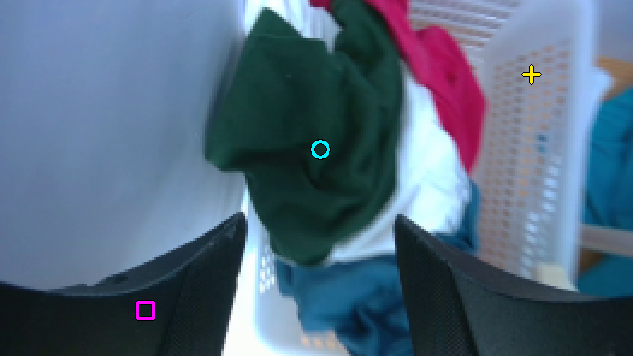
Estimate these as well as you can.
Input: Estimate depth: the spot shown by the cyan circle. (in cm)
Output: 21.9cm
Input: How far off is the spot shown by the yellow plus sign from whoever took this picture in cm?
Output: 30.7cm
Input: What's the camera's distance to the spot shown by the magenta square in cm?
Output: 6.5cm
